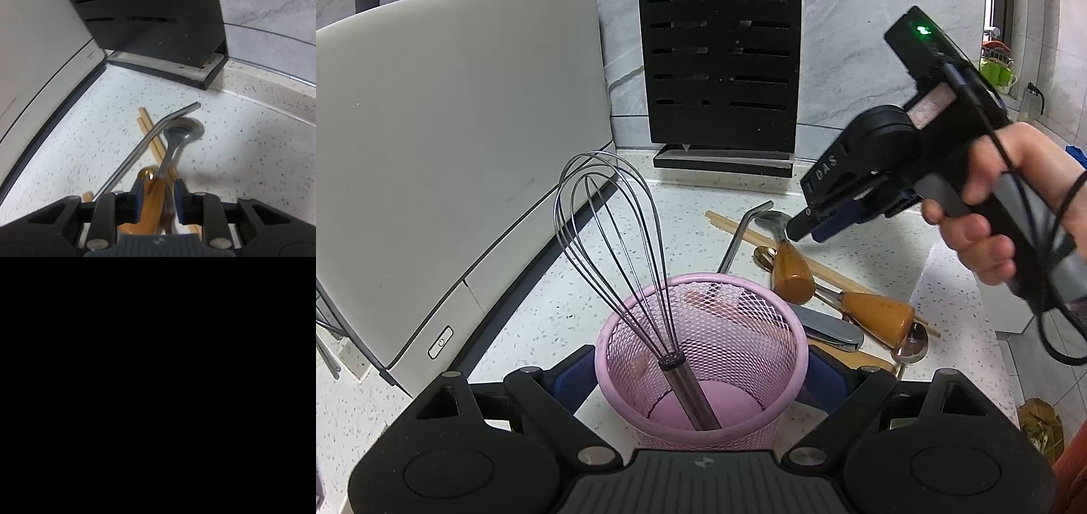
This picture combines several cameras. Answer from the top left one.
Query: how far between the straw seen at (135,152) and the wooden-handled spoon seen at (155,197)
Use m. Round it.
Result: Around 0.07 meters
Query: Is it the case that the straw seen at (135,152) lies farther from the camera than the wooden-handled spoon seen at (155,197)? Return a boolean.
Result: True
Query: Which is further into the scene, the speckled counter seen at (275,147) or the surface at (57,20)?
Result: The surface at (57,20)
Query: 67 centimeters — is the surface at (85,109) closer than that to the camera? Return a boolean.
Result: True
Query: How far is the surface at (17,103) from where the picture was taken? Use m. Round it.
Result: Around 0.27 meters
